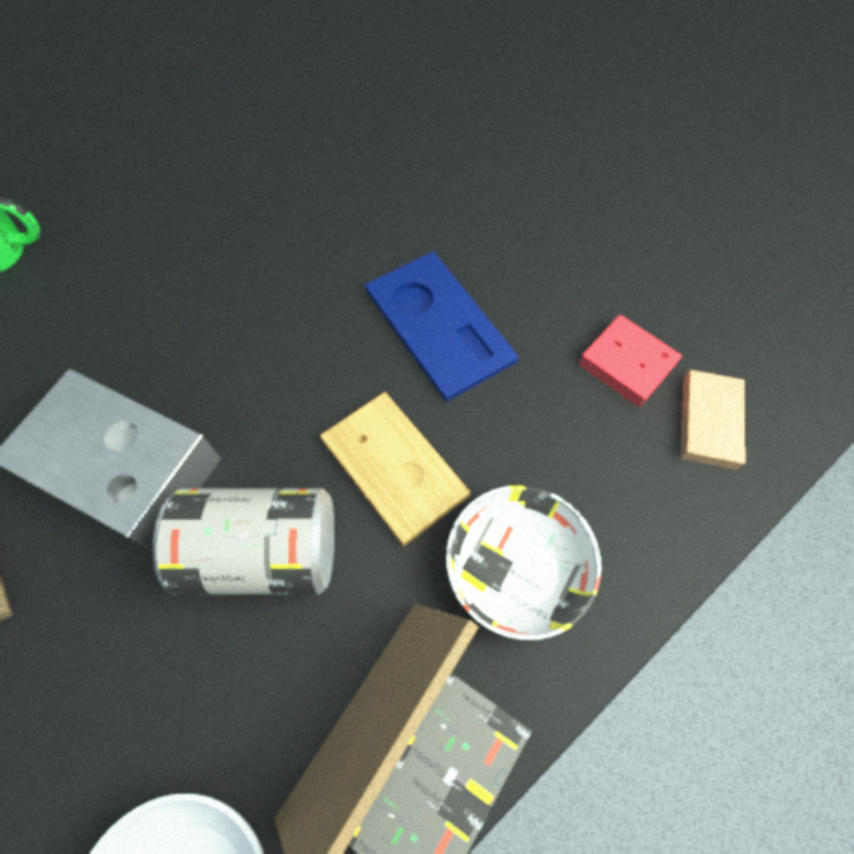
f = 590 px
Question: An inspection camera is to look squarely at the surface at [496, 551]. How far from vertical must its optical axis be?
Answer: 0 deg

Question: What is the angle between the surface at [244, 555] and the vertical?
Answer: 60 deg

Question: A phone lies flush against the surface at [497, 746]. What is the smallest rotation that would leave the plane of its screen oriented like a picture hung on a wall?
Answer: 90 deg

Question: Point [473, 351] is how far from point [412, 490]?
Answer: 14.4 centimetres

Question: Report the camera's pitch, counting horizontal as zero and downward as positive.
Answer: 65 deg

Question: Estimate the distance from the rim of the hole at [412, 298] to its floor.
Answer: 0.9 centimetres

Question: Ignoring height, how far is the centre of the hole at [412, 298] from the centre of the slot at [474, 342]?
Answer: 7.4 centimetres

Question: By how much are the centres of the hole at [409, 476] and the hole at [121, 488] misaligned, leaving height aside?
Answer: 20.9 centimetres

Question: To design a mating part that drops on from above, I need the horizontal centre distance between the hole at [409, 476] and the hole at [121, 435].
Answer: 21.9 centimetres

